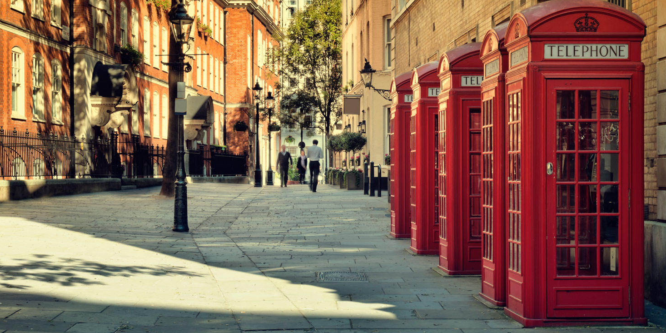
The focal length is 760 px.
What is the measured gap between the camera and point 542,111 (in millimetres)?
5950

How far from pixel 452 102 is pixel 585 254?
291 centimetres

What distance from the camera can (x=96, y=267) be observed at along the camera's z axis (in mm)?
8921

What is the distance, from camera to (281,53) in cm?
4985

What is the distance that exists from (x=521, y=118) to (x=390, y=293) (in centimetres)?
241

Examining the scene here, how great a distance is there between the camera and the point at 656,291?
7048mm

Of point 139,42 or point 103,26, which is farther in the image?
point 139,42

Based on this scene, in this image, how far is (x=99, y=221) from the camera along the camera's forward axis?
14332mm

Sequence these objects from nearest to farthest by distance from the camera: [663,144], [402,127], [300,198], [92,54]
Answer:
[663,144] < [402,127] < [300,198] < [92,54]

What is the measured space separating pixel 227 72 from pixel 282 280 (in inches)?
2168

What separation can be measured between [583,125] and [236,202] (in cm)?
1766

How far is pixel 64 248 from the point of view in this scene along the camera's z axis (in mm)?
10333

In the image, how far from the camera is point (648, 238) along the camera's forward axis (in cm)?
724

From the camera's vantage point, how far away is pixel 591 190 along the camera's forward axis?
5942 millimetres

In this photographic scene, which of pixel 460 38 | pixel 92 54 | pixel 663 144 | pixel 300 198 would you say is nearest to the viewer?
pixel 663 144

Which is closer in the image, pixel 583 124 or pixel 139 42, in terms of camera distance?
pixel 583 124

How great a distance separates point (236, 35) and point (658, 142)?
5698cm

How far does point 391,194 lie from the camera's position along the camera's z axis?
527 inches

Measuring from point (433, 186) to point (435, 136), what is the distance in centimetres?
66

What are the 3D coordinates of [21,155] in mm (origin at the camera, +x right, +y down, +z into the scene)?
(-8334, -292, 20356)

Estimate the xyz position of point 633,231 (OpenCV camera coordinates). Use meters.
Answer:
(2.37, 0.51, 5.99)

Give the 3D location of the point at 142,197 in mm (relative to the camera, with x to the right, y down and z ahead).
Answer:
(-5495, 904, 21939)

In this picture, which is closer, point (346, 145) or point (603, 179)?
point (603, 179)
